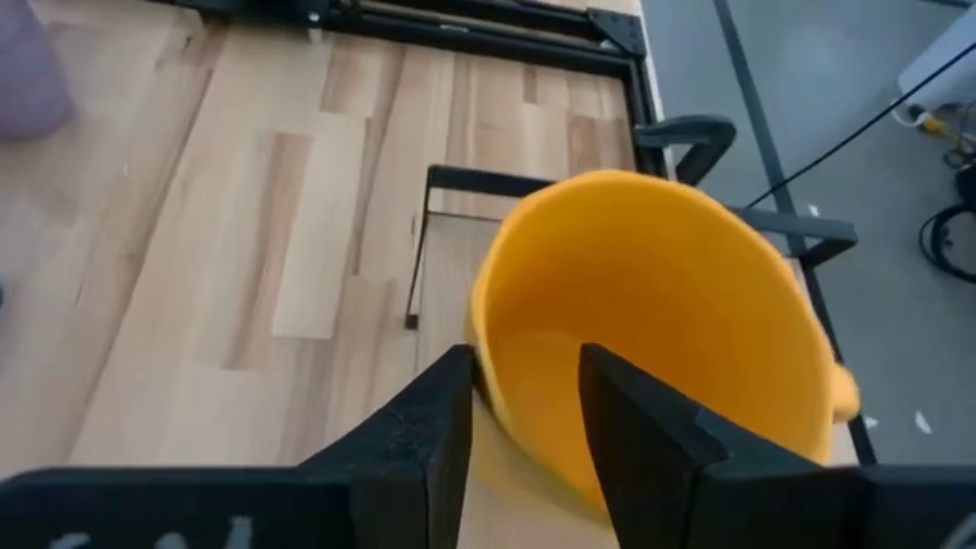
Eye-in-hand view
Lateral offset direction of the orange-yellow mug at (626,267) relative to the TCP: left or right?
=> right
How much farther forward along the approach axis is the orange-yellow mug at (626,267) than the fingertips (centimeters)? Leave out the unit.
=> 5.2
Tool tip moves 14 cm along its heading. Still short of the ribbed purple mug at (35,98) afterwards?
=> Yes
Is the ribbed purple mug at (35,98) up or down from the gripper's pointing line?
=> up
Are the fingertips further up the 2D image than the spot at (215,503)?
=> Yes
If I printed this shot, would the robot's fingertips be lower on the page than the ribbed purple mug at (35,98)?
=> Yes
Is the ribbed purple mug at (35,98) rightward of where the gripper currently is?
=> No
